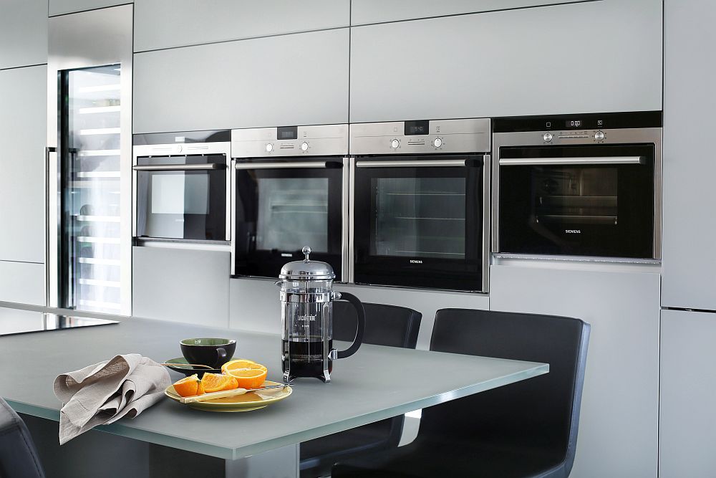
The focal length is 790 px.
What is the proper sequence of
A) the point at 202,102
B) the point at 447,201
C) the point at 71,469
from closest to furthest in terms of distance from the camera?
the point at 71,469 < the point at 447,201 < the point at 202,102

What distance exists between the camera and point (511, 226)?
3.21 meters

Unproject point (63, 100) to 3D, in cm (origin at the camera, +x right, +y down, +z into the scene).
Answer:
(-176, -83, 475)

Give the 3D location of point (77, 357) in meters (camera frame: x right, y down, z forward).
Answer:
(-0.62, 0.26, 1.75)

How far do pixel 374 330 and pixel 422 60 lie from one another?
1.52m

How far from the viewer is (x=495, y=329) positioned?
84.7 inches

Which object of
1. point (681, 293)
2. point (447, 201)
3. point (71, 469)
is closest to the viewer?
point (71, 469)

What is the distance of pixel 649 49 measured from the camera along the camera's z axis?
2.93m

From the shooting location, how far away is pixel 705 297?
281 centimetres

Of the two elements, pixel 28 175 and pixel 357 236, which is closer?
pixel 357 236

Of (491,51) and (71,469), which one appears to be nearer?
(71,469)

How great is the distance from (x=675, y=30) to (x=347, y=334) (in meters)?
1.65

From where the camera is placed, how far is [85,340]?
6.56ft

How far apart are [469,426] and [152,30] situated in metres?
3.07

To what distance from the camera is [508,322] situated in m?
2.14

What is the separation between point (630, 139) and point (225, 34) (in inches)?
83.6

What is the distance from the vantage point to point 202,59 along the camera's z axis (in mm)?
4109

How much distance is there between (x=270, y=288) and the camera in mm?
3848

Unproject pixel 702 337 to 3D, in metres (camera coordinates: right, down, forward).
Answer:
(1.22, 0.35, 2.80)

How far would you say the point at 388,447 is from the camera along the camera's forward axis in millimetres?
2197

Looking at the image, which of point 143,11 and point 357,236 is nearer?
point 357,236

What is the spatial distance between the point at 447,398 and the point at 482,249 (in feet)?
6.16

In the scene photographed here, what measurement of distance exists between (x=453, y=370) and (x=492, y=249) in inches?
63.5
